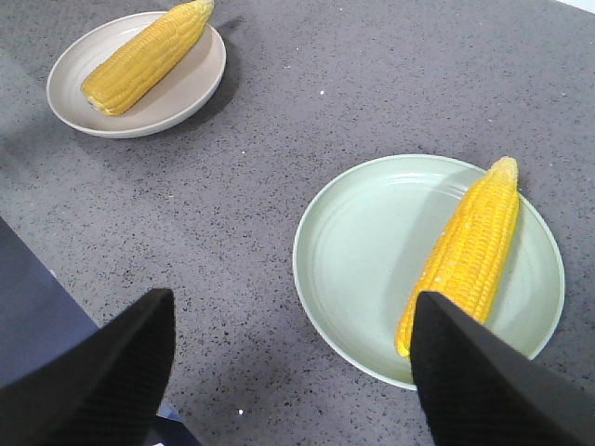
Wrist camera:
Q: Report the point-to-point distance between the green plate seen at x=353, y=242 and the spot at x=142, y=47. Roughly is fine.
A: 30 cm.
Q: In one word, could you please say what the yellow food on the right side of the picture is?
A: Corn
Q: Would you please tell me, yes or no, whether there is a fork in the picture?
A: No, there is no fork in the picture.
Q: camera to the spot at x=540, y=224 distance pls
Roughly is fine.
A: 35 cm.
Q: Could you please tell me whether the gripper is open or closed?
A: The gripper is open.
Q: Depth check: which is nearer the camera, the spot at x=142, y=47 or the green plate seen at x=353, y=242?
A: The green plate seen at x=353, y=242.
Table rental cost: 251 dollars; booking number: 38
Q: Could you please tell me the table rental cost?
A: The table rental cost is 251 dollars.
